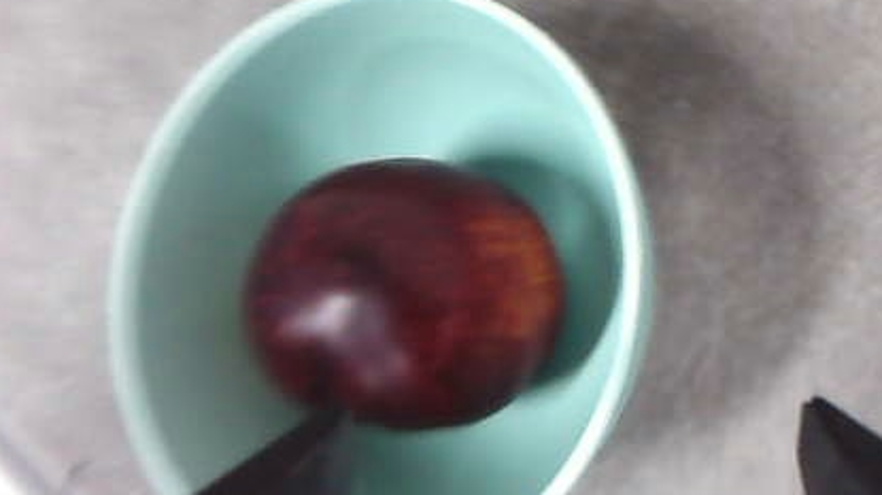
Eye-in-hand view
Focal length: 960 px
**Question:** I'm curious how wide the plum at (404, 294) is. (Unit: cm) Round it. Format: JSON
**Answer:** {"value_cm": 6}

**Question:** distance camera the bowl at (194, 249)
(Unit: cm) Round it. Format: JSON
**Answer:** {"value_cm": 21}

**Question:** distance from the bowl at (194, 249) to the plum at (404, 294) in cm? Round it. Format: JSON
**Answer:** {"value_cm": 6}

